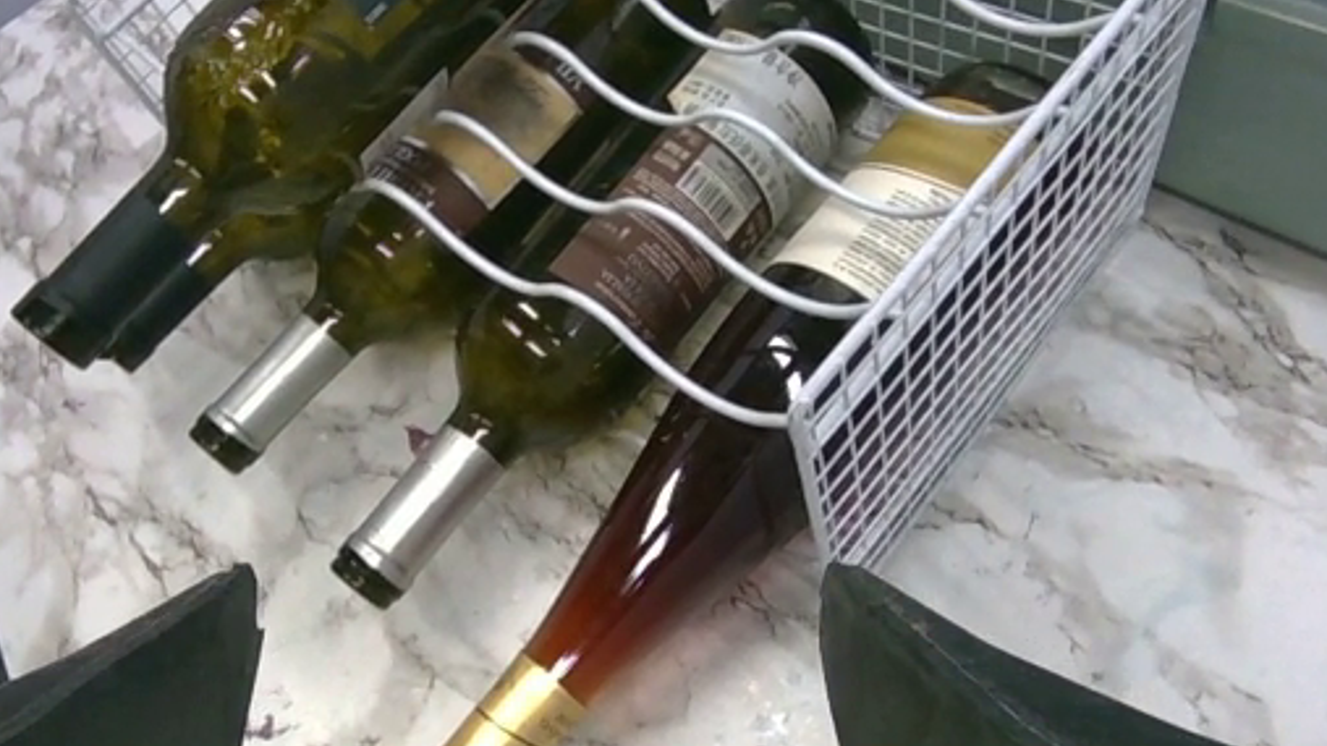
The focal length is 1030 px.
Would taping a card over the right half of the image leave the silver cap at (454, 475) mostly uncovered?

yes

Turning the photo upside down by spinning it 180 degrees, on which side would the silver cap at (454, 475) appear, right or left?

right

